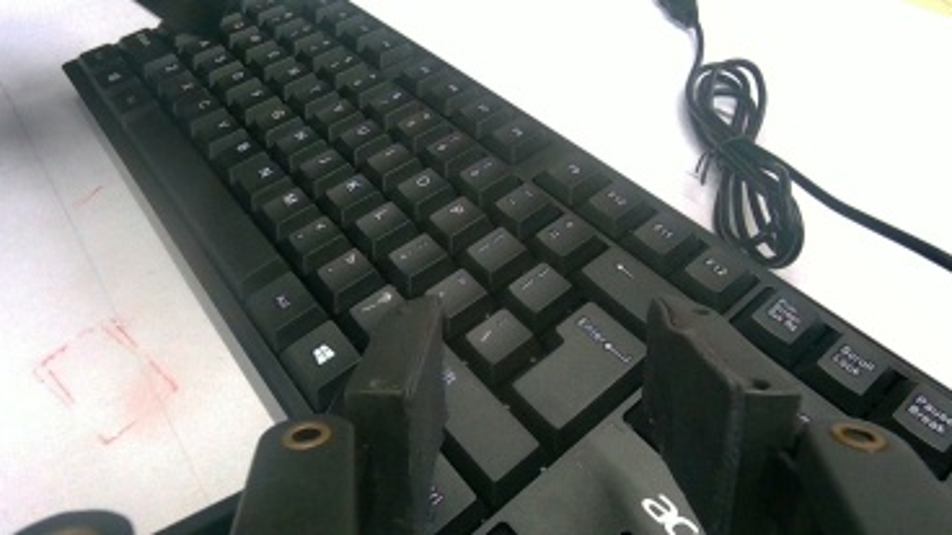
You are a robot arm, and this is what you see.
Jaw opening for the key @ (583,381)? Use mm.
20 mm
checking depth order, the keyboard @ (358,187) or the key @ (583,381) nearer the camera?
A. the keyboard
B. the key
B
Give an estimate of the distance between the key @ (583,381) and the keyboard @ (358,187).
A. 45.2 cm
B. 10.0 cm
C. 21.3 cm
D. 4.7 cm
B
